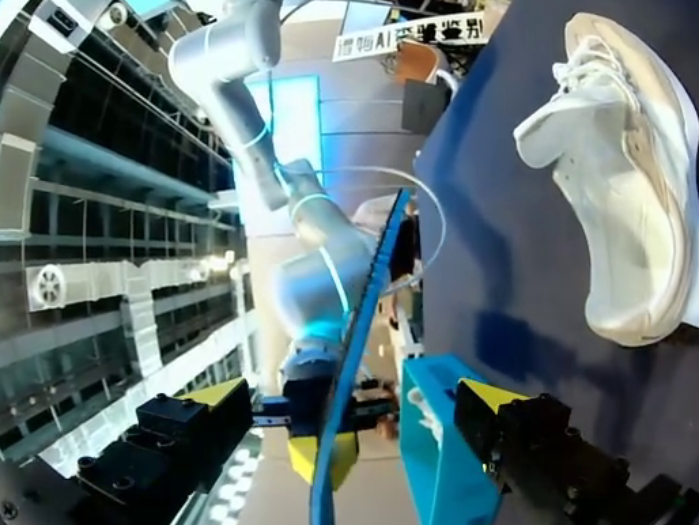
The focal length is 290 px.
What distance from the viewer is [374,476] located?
71.66 inches

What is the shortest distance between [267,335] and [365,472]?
1511mm

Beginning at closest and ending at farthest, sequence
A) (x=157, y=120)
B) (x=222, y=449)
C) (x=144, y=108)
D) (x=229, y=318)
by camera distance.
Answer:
(x=222, y=449) < (x=144, y=108) < (x=157, y=120) < (x=229, y=318)

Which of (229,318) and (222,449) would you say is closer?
(222,449)

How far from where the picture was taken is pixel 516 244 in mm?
407

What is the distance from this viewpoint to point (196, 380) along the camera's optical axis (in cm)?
520.2

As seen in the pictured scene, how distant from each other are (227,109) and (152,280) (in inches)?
195.26

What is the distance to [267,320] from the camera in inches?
98.87

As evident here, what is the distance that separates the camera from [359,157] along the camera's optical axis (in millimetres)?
2135

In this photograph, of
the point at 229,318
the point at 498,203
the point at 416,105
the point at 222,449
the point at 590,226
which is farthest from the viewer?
the point at 229,318

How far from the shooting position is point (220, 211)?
660.6 cm

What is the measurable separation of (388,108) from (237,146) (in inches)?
74.17

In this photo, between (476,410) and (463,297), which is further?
(463,297)

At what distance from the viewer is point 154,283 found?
4.211m

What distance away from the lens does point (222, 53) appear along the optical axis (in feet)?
1.059

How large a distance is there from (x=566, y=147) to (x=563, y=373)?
280 millimetres

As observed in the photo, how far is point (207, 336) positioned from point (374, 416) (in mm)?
6463

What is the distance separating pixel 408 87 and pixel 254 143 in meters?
1.161

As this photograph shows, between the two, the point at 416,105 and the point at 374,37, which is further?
the point at 374,37

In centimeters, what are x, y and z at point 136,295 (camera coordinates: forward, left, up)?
(372.1, 346.2, -49.9)

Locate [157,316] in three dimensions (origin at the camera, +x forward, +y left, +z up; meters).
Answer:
(4.463, 3.619, -0.966)

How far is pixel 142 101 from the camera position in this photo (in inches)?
151.18

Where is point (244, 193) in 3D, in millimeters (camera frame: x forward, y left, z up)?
(1978, 773, 509)
